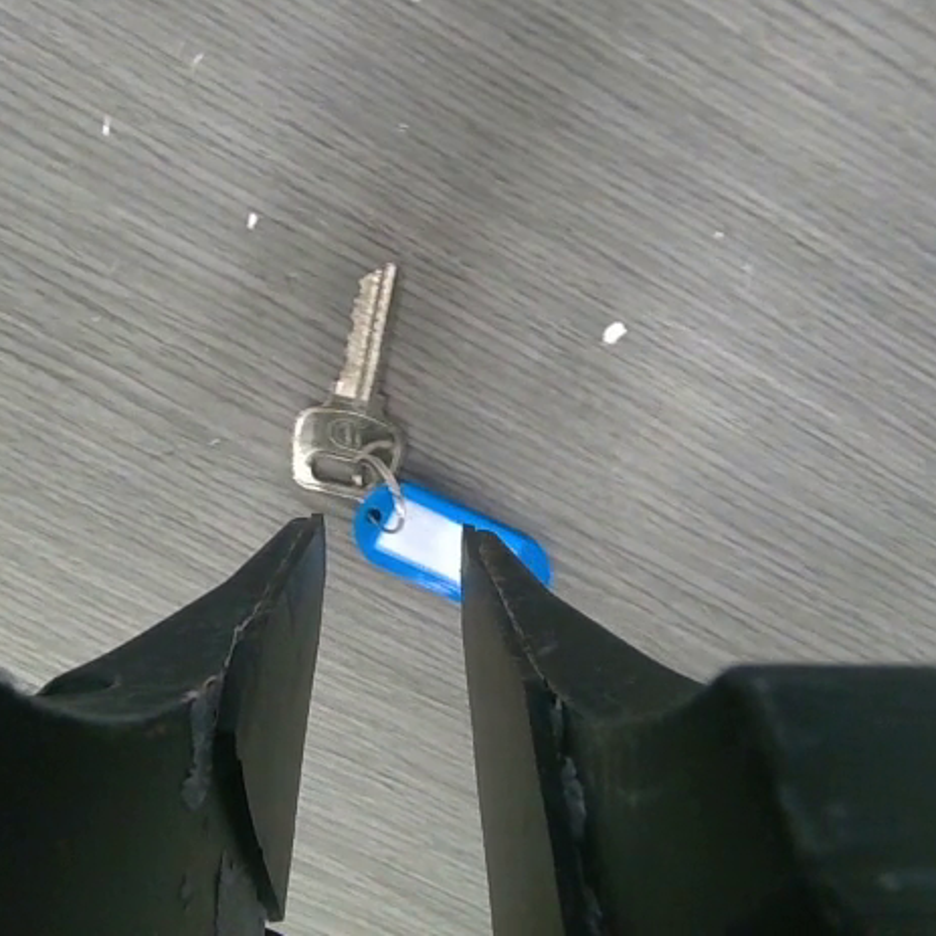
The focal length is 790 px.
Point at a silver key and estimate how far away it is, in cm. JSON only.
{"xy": [344, 431], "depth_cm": 17.9}
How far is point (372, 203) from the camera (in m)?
0.164
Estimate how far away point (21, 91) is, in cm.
16.0
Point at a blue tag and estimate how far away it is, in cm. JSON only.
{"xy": [425, 550], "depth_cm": 18.3}
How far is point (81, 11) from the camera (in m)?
0.155
